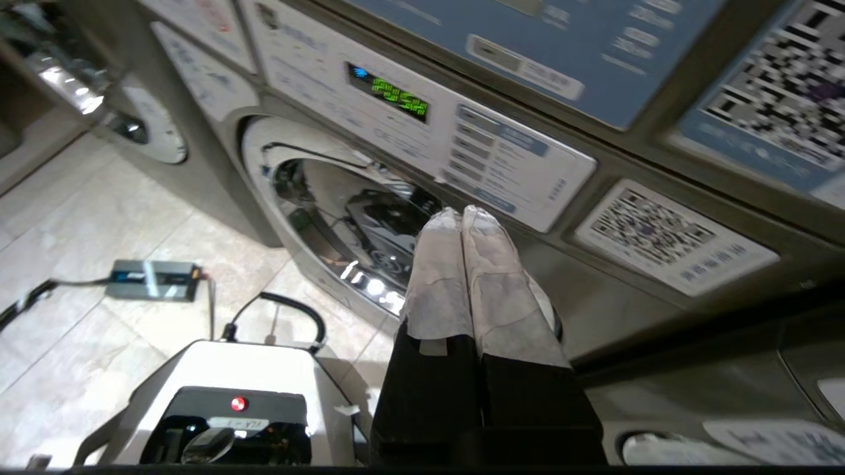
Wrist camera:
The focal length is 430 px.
longest side of the charger box (inches): 9
the charger box real width (inches): 4
